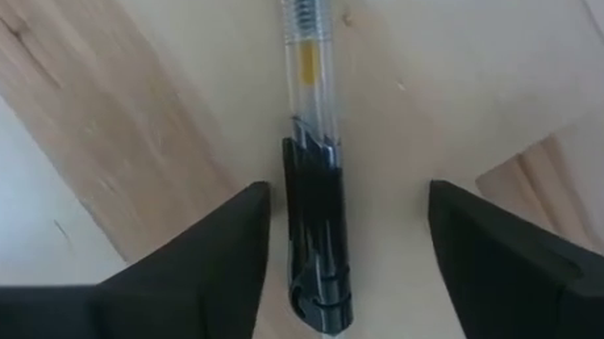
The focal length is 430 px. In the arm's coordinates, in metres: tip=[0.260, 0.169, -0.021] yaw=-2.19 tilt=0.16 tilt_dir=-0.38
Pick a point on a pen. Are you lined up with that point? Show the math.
Pen: pixel (320, 271)
Where the gripper would land: (349, 193)
Error right in the image ~ -0.007 m
Error up in the image ~ -0.016 m
Image right, in the arm's axes = (cos(yaw), sin(yaw)) = (cos(-2.19), sin(-2.19)) = (-0.580, -0.814)
Image up, in the arm's axes = (-sin(yaw), cos(yaw)) = (0.814, -0.580)
Move = error right * image right + error up * image up = -0.007 * (-0.580, -0.814) + (-0.016) * (0.814, -0.580) = (-0.009, 0.015) m
Target = tip + move = (0.260, 0.169) + (-0.009, 0.015) = (0.251, 0.184) m
Length of the move = sqrt((-0.009)**2 + 0.015**2) = 0.017 m
Lined up (within 0.02 m)? 0.017 < 0.02, so yes
